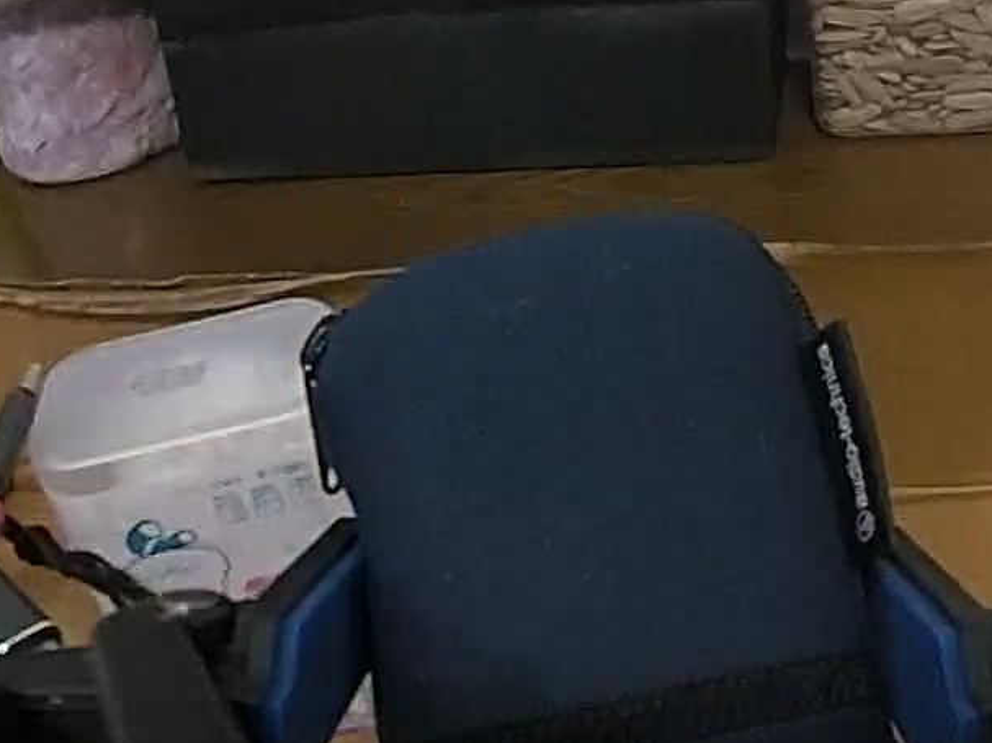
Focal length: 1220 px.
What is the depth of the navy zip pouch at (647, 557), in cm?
13.6
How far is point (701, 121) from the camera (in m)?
0.47
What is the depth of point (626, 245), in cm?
14.8
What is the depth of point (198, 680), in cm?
8.2
